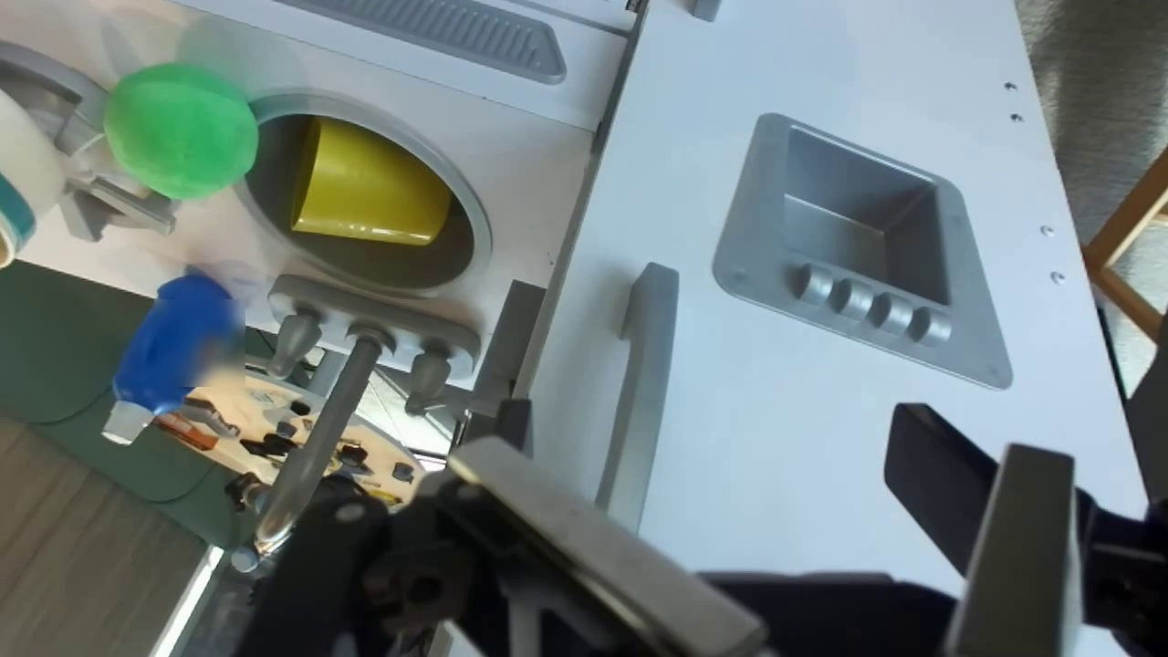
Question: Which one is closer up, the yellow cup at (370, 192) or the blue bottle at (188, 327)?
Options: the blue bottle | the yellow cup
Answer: the yellow cup

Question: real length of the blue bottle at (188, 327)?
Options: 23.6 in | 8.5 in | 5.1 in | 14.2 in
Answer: 5.1 in

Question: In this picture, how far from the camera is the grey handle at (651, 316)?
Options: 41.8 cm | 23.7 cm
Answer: 23.7 cm

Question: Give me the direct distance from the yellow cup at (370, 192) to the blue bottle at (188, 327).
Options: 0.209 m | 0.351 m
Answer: 0.209 m

